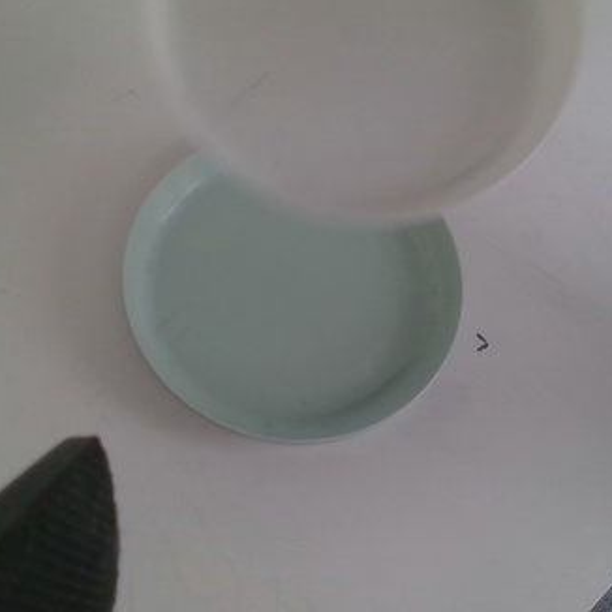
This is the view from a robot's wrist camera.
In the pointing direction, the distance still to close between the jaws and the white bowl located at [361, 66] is 27.8 centimeters.
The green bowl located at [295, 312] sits 36.6 centimeters from the gripper's fingertips.
